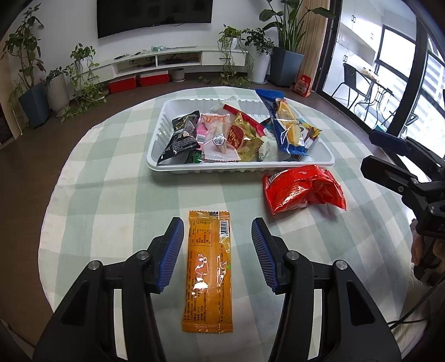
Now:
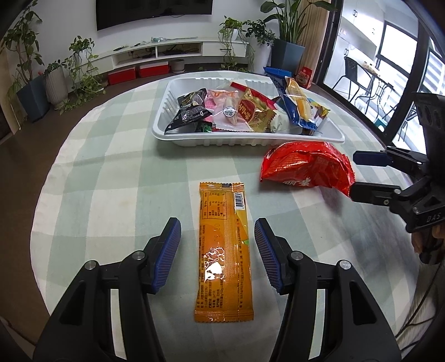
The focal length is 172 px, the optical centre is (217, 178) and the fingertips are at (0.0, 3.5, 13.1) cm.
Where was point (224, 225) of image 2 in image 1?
[209, 251]
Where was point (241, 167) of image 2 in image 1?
[229, 195]
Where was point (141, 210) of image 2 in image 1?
[138, 235]
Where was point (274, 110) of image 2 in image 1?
[262, 137]
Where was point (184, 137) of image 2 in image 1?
[175, 168]
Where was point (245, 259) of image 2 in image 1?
[226, 281]
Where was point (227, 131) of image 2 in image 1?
[216, 161]
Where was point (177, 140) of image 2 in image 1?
[169, 171]
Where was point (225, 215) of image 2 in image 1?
[210, 242]
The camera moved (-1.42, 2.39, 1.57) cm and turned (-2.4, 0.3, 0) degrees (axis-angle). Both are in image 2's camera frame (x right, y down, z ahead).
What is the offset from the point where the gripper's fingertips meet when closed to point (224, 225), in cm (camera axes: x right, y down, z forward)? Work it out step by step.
In image 1: (209, 251)
Lens distortion: too large to triangulate
Estimated depth ≈ 14.1 cm
Right of the camera = (x − centre x) × depth ÷ focal length = (224 − 217) × 14.1 ÷ 172 = 0.6 cm
Down from the camera = (y − centre y) × depth ÷ focal length = (225 − 178) × 14.1 ÷ 172 = 3.9 cm
From the fingertips = (right, down, depth) − fingertips = (0.6, 3.9, 14.1) − (0.0, 3.5, 13.1) = (0.6, 0.4, 1.0) cm
If I closed now, would that point be between the fingertips? maybe
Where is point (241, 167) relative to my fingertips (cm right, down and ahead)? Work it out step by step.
In image 1: (229, 195)
Lens distortion: small
With the camera's turn undone = (229, 195) rotated by (2.4, -0.3, 0) degrees = (228, 188)
Disparity in y = 188 − 167 = 21 px
Pixels from centre = 188 − 178 = 10 px
Depth = (focal length × move down − pixels from centre × move ahead) ÷ disparity = (172 × 2.39 − 10 × 1.57) ÷ 21 = (411.08 − 15.7) ÷ 21 = 395.38 ÷ 21 = 18.8 cm
Right of the camera = (x − centre x) × depth ÷ focal length = (241 − 217) × 18.8 ÷ 172 = 2.6 cm
Down from the camera = (y − centre y) × depth ÷ focal length = (167 − 178) × 18.8 ÷ 172 = -1.2 cm
From the fingertips = (right, down, depth) − fingertips = (2.6, -1.2, 18.8) − (0.0, 3.5, 13.1) = (2.6, -4.7, 5.7) cm
If I closed now, would that point be between the fingertips? no
